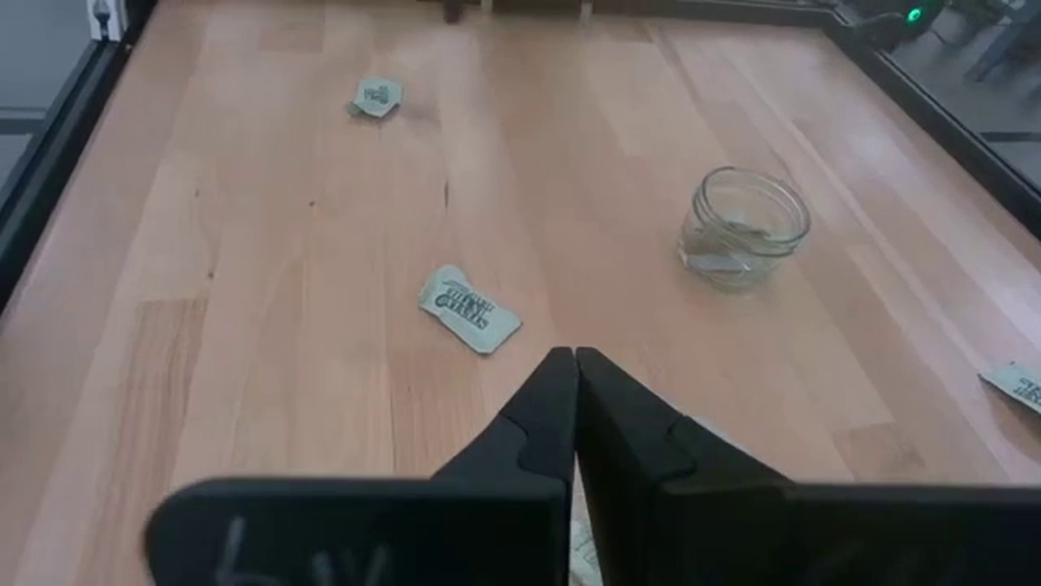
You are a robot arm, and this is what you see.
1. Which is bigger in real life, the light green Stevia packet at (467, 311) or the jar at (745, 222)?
jar
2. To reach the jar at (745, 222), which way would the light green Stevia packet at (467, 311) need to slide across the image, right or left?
right
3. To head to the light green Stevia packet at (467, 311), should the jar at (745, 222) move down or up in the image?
down
